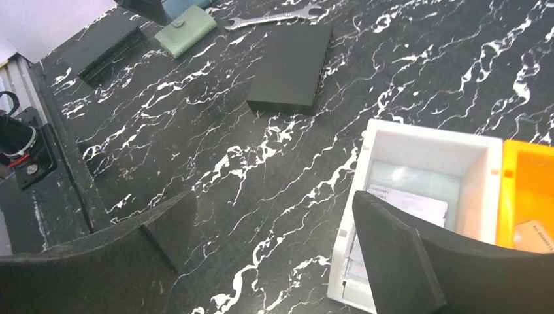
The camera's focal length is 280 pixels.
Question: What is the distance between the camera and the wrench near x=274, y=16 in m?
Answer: 0.524 metres

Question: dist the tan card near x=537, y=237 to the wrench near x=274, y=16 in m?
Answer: 0.498 metres

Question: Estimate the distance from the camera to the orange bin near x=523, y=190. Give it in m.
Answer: 0.297 metres

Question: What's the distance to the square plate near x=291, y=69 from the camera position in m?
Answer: 0.425 metres

